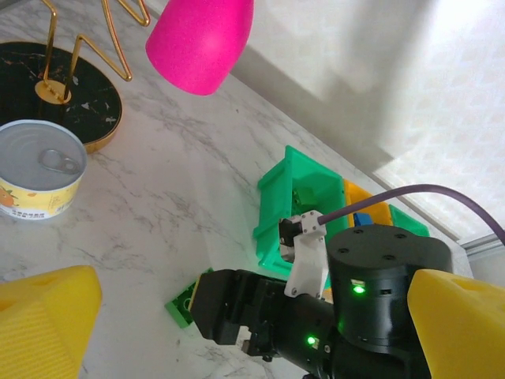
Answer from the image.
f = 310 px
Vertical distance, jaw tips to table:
10.2 inches
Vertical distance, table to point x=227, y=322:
4.0 inches
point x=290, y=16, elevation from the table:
5.8 inches
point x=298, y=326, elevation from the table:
5.7 inches
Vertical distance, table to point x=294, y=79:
2.4 inches
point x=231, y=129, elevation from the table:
0.0 inches
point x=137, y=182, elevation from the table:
0.0 inches
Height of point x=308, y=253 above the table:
6.0 inches
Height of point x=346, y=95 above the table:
4.0 inches
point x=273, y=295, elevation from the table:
5.3 inches
